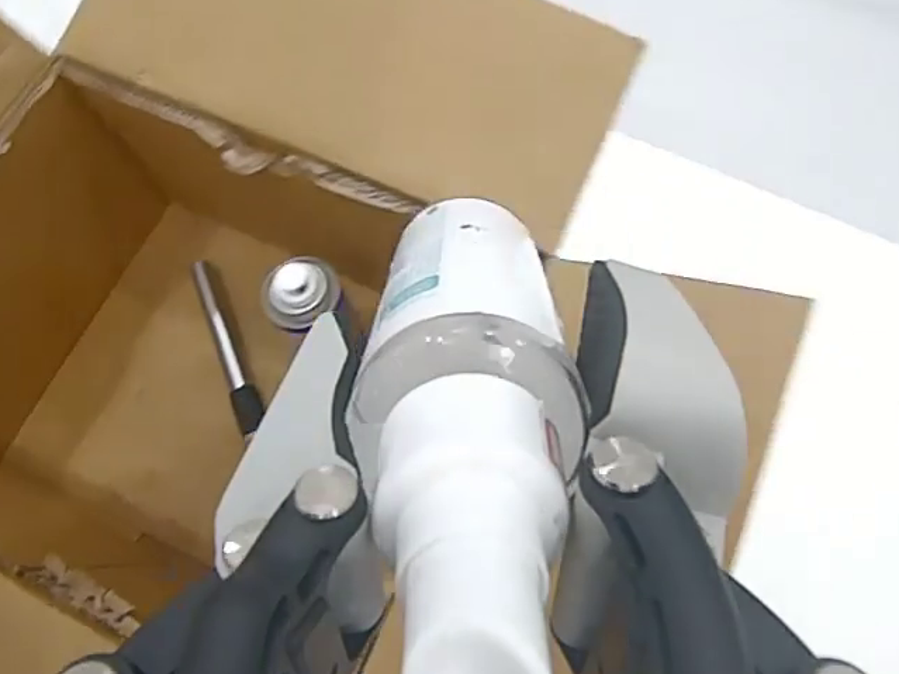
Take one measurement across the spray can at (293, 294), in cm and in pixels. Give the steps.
Physical span ≈ 4.4 cm
Opposite edges: (263, 294), (341, 294)
Span in the image = 341 - 263 = 78 px
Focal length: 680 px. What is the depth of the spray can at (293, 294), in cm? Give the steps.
Depth = focal length * physical span / span in the image = 680 * 4.4 / 78 = 38.4 cm
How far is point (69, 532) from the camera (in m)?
0.360
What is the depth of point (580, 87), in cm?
34.0
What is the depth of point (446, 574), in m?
0.072
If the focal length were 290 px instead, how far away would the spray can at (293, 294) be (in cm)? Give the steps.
Depth = focal length * physical span / span in the image = 290 * 4.4 / 78 = 16.4 cm
